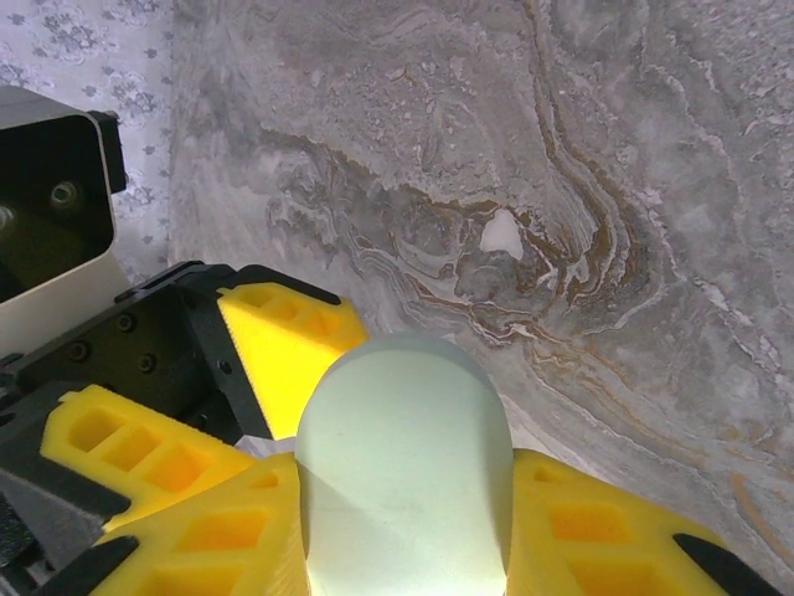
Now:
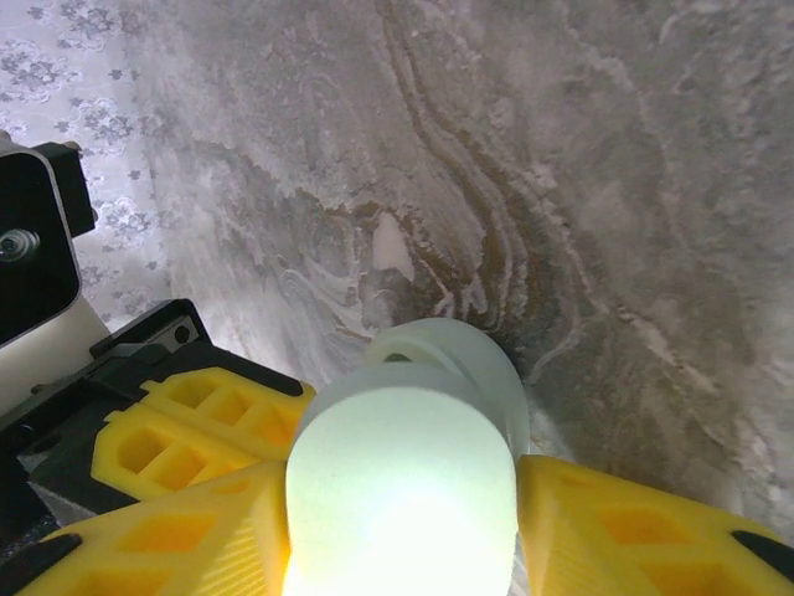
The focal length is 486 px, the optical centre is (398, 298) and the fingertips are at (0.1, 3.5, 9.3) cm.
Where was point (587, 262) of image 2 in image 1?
[675, 250]
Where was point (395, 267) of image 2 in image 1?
[503, 249]
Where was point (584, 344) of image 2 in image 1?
[665, 300]
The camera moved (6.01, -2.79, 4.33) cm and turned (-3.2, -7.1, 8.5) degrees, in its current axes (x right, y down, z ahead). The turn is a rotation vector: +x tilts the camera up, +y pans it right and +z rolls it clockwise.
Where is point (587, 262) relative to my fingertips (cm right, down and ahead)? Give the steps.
In image 1: (675, 250)
Lens distortion: small
With the camera's turn undone = (675, 250) rotated by (3.2, 7.1, -8.5) degrees = (751, 168)
Shift in x = 751 − 587 = 164 px
Pixels from centre = 751 − 398 = 353 px
Depth = (focal length × move right − pixels from centre × move ahead) ÷ shift = (486 × 6.01 − 353 × 4.33) ÷ 164 = (2920.86 − 1528.49) ÷ 164 = 1392.37 ÷ 164 = 8.5 cm
Right of the camera = (x − centre x) × depth ÷ focal length = (587 − 398) × 8.5 ÷ 486 = 3.3 cm
Down from the camera = (y − centre y) × depth ÷ focal length = (262 − 298) × 8.5 ÷ 486 = -0.6 cm
From the fingertips = (right, down, depth) − fingertips = (3.3, -0.6, 8.5) − (0.1, 3.5, 9.3) = (3.2, -4.1, -0.8) cm
Is that point where the fingertips would close? no
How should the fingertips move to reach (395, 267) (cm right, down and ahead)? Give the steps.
In image 1: (503, 249)
Lens distortion: small
With the camera's turn undone = (503, 249) rotated by (3.2, 7.1, -8.5) degrees = (558, 199)
Shift in x = 558 − 395 = 163 px
Pixels from centre = 558 − 398 = 160 px
Depth = (focal length × move right − pixels from centre × move ahead) ÷ shift = (486 × 6.01 − 160 × 4.33) ÷ 163 = (2920.86 − 692.8) ÷ 163 = 2228.06 ÷ 163 = 13.7 cm
Right of the camera = (x − centre x) × depth ÷ focal length = (395 − 398) × 13.7 ÷ 486 = -0.1 cm
Down from the camera = (y − centre y) × depth ÷ focal length = (267 − 298) × 13.7 ÷ 486 = -0.9 cm
From the fingertips = (right, down, depth) − fingertips = (-0.1, -0.9, 13.7) − (0.1, 3.5, 9.3) = (-0.2, -4.4, 4.4) cm
Is that point where the fingertips would close? no
